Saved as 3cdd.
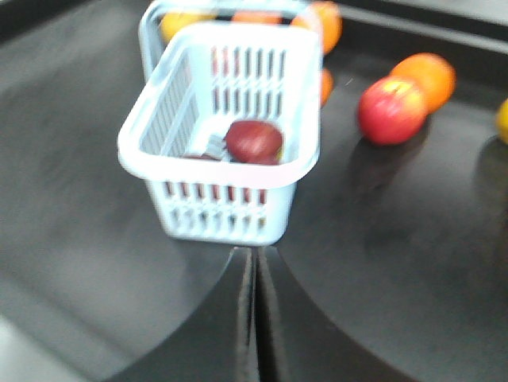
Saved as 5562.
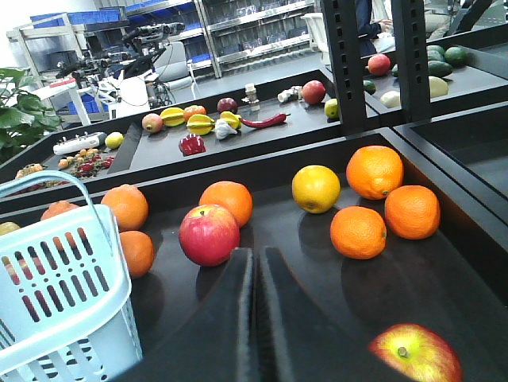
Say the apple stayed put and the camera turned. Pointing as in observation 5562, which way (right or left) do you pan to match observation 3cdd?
Left
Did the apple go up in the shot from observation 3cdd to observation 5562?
No
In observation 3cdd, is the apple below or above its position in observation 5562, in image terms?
Above
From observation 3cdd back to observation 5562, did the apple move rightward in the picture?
No
